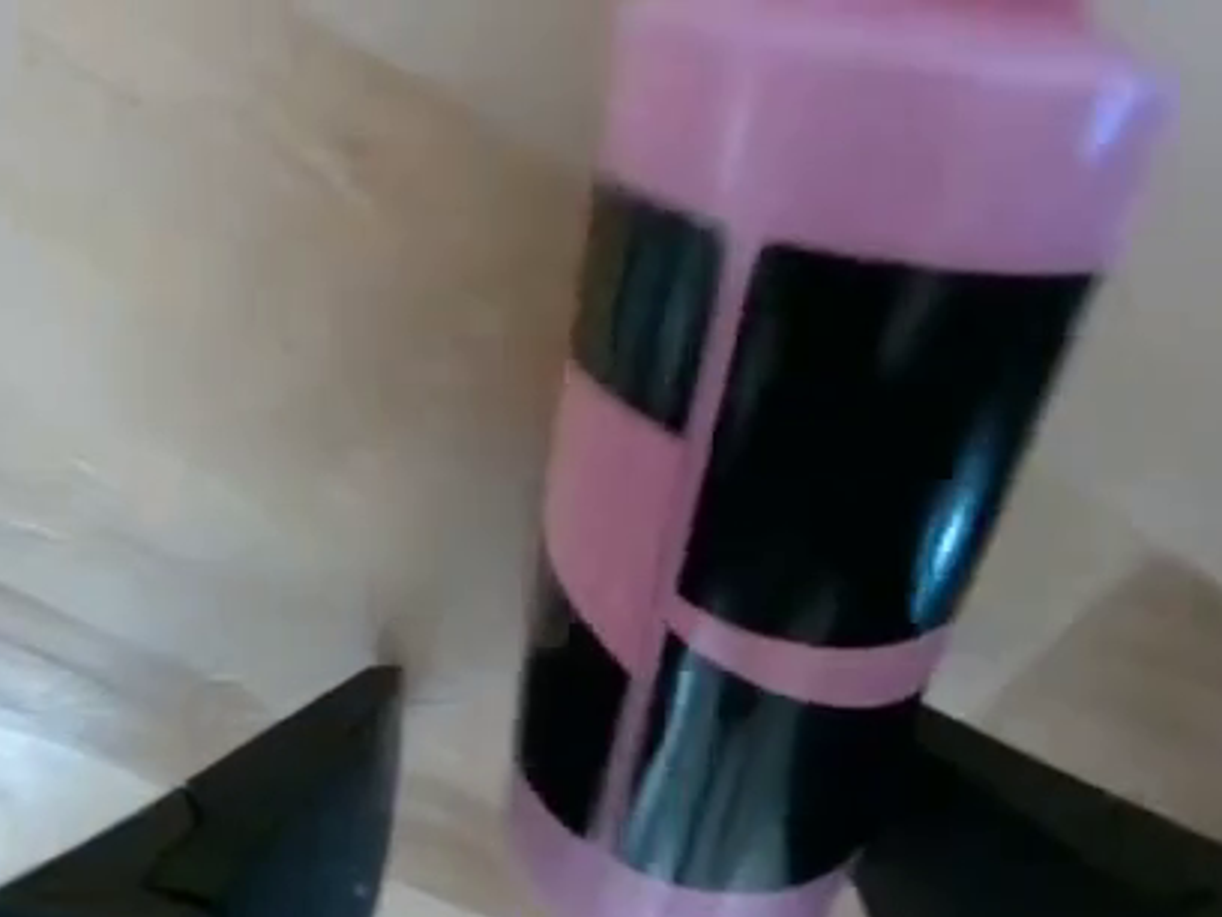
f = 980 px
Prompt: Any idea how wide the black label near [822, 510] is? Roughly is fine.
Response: About 2 centimeters, judging by the image.

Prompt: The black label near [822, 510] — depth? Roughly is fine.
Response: That's 6 centimeters.

